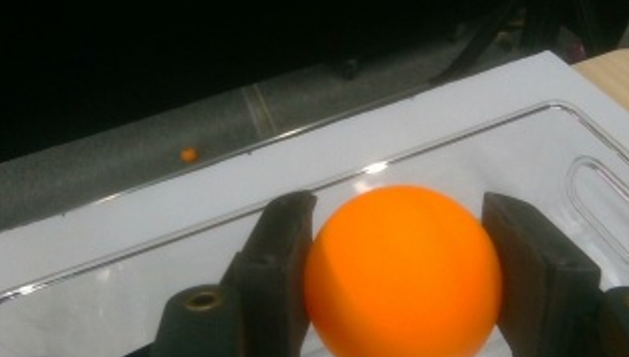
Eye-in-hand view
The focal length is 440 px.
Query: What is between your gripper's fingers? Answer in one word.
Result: Ball
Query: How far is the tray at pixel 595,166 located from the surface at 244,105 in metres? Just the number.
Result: 1.3
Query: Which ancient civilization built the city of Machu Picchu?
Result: The Inca
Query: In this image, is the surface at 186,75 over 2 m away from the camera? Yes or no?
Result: No.
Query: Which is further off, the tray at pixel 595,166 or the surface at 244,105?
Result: surface at 244,105
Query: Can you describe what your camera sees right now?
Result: A bright orange ball sits between the two dark fingers of my gripper, above a clear plastic surface with raised edges that rests on something white. Beyond the white edge is a grey floor with a small orange object on it, and the top of the view is very dark.
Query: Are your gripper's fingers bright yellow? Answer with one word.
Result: No
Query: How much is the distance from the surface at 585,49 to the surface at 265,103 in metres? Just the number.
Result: 1.0
